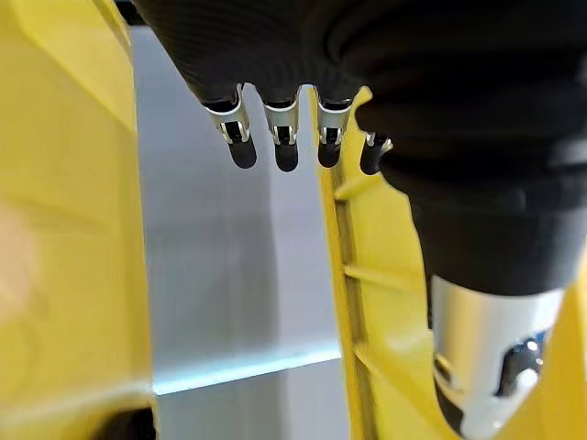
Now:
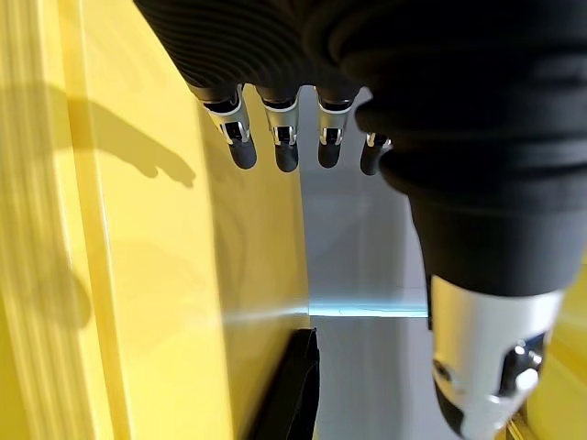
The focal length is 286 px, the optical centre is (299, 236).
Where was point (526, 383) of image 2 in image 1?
on the gripper
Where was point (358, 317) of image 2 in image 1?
[233, 380]
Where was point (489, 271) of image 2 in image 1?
on the gripper
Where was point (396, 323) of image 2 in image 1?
[274, 378]
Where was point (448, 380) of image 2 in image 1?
on the gripper
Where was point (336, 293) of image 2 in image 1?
[207, 357]
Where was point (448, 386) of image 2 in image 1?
on the gripper
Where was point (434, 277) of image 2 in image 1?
on the gripper
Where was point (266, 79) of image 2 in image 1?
on the gripper
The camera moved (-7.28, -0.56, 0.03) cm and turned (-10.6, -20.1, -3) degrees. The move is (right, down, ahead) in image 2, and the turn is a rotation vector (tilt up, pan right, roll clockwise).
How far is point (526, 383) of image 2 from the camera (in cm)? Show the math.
Same point in image 1: it moves with the camera, so can't triangulate
Estimated depth ≈ 6.2 cm
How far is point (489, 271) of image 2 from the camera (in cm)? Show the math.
Same point in image 1: it moves with the camera, so can't triangulate
Estimated depth ≈ 5.3 cm
